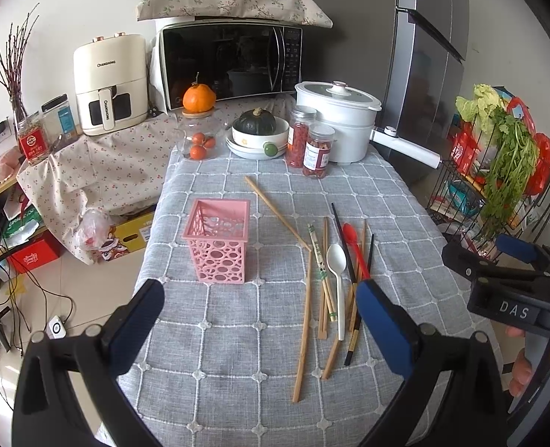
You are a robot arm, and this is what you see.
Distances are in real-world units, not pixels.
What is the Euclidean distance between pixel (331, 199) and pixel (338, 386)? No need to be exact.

354 mm

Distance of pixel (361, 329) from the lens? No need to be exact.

271 mm

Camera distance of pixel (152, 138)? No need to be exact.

572 mm

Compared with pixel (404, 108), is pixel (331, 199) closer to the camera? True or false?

true

